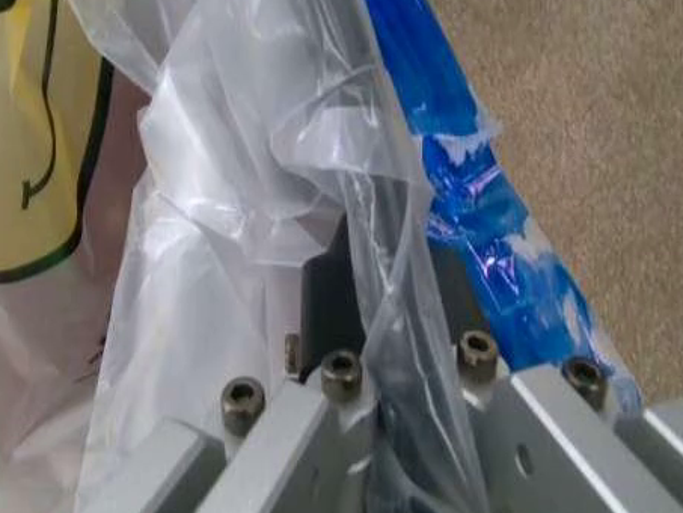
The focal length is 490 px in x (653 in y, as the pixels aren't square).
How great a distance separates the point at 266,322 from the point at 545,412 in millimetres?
71

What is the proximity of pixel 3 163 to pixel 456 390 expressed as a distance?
0.13 m

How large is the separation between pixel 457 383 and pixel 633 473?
0.101 feet

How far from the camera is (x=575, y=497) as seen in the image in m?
0.07

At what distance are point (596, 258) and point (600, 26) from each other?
0.514 feet

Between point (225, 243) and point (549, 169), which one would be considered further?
point (549, 169)

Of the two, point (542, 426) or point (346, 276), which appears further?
point (346, 276)

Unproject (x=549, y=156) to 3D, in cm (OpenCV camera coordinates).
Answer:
(17.8, -6.5, 42.7)

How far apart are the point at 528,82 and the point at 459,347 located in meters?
0.41

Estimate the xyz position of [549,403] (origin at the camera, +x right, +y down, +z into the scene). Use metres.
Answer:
(0.032, 0.017, 0.077)

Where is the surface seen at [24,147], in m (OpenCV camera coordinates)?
(-0.092, -0.024, 0.136)

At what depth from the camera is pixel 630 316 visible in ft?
1.21

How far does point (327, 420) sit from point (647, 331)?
35.8 centimetres

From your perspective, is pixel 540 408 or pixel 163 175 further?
pixel 163 175

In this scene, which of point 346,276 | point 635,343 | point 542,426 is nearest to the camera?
point 542,426

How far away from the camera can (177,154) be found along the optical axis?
12.5cm

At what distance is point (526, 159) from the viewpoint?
1.433ft

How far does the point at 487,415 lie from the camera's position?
0.291 feet

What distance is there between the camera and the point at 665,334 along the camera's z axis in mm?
355

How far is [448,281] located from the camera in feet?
0.35

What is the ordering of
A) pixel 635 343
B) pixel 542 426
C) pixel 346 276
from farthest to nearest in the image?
pixel 635 343 → pixel 346 276 → pixel 542 426

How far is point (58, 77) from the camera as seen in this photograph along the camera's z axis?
0.455 ft

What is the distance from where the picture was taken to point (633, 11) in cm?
41.7
